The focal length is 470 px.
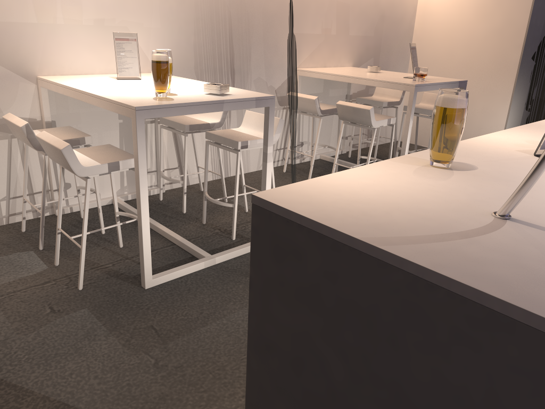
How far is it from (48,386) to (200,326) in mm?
762

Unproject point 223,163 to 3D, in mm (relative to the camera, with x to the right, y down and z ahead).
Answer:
(-512, -423, 4904)

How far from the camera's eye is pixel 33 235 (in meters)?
3.46

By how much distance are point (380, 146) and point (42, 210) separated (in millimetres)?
4745

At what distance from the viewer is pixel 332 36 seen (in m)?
5.47

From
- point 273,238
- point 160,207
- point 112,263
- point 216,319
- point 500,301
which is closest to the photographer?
point 500,301

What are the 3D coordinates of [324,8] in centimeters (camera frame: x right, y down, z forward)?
(58, -218, 525)

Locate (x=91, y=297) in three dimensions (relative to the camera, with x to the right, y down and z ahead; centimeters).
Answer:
(-105, 54, 273)

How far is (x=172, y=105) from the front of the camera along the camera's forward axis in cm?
260

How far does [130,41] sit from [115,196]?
1195mm

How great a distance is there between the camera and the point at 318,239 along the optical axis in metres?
1.09

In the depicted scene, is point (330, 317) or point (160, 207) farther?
point (160, 207)

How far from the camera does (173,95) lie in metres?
2.90

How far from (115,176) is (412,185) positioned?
3280mm

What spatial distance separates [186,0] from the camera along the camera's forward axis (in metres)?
4.09

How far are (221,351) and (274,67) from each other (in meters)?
3.46

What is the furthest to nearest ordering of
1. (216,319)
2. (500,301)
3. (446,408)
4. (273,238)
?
(216,319)
(273,238)
(446,408)
(500,301)

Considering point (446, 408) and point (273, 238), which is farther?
point (273, 238)

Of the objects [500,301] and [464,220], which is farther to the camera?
[464,220]

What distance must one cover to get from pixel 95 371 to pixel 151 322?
42 centimetres

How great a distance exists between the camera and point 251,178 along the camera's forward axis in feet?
16.4

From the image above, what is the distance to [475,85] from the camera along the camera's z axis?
607 cm

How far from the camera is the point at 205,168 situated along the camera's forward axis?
3.65 metres
